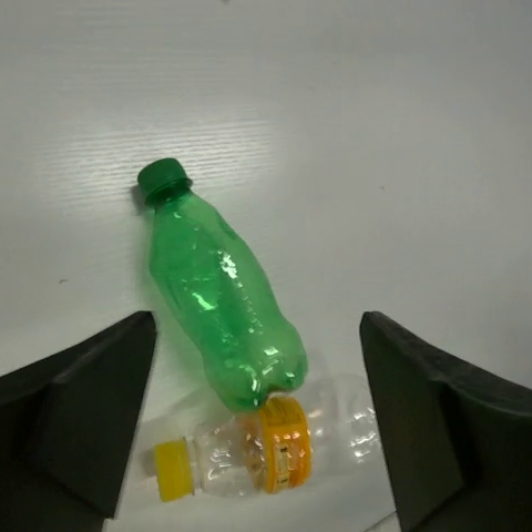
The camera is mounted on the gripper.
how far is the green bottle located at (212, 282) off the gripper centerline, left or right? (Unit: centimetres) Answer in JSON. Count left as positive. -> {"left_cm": 3.0}
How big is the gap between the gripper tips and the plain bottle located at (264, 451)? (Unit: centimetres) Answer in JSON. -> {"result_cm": 13.9}
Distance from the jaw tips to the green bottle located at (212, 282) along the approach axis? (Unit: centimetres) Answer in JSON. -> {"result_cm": 7.4}
